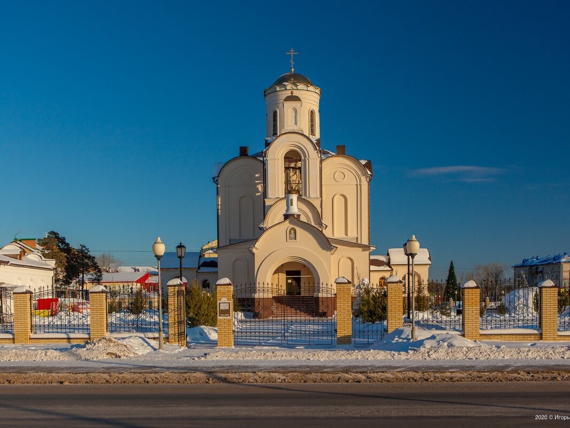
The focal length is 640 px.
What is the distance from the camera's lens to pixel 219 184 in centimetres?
3914

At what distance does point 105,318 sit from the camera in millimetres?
17669

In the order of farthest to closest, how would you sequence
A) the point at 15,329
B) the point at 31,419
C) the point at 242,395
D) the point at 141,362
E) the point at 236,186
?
the point at 236,186 → the point at 15,329 → the point at 141,362 → the point at 242,395 → the point at 31,419

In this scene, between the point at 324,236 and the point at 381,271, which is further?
the point at 381,271

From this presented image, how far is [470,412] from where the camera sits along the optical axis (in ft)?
30.0

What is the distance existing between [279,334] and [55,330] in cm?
795

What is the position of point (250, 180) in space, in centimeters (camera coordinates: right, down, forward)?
(-213, -201, 3907)

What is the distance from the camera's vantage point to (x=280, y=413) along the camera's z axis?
9.34m

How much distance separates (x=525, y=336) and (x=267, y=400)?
1017cm

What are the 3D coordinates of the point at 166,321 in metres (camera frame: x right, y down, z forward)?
(-4.84, 4.37, 26.22)

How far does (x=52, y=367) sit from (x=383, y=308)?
12.4m

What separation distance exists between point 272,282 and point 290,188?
242 inches

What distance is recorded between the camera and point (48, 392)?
1132 centimetres

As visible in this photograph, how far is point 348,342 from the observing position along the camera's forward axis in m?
17.6

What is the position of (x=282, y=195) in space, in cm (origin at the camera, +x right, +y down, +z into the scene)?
(-14, -107, 3684)

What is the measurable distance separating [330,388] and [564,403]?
3.79 m

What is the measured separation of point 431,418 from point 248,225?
30523mm

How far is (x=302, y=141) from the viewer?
1428 inches

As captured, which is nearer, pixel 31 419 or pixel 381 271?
pixel 31 419

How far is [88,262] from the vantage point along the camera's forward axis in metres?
56.5

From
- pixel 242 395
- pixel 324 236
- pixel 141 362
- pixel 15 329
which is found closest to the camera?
pixel 242 395

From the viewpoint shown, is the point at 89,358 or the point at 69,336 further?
the point at 69,336

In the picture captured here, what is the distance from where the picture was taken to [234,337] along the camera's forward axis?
1896 cm
